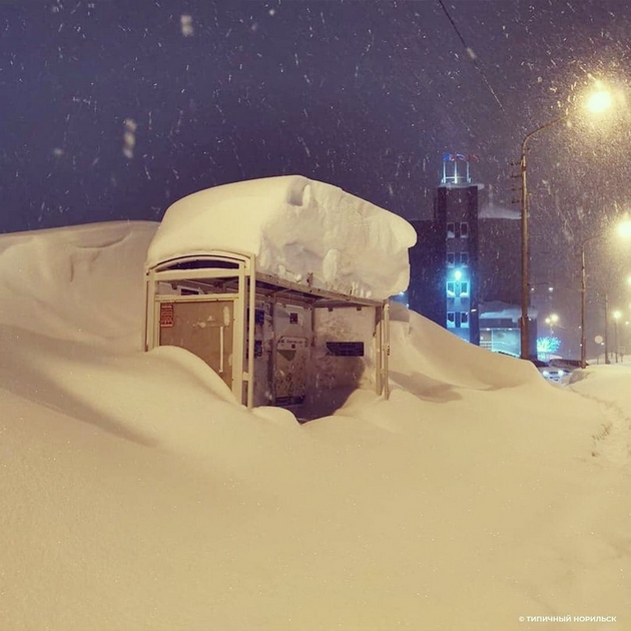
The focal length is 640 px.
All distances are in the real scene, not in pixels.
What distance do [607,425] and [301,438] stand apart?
32.9 feet

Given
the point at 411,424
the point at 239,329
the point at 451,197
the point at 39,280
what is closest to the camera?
the point at 239,329

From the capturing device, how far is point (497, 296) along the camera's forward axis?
6975cm

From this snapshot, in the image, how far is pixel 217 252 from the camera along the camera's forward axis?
30.0 feet

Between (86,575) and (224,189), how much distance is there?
7.25 m

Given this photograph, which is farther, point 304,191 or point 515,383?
point 515,383

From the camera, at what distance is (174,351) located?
31.0 ft

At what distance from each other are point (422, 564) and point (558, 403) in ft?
45.0

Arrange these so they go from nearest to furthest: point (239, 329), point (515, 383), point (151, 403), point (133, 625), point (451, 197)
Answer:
point (133, 625) → point (151, 403) → point (239, 329) → point (515, 383) → point (451, 197)

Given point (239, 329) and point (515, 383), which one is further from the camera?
point (515, 383)

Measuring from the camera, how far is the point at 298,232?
10.2 meters

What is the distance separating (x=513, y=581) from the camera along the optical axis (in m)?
4.77

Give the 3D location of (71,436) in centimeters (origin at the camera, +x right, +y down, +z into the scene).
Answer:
(-207, 103, 546)

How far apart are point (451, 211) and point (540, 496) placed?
6000 centimetres

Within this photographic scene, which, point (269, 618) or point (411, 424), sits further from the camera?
point (411, 424)

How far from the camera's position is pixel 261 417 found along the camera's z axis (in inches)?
320

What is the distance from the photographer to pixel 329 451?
780cm

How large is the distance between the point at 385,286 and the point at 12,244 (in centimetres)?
983

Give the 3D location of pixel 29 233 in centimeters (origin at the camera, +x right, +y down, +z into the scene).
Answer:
(-815, -233, 1833)

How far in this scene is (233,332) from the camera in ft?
30.1

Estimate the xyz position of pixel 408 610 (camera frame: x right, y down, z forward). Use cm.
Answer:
(60, 191, 415)

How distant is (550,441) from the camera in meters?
11.8

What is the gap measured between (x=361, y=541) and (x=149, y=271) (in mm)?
6040
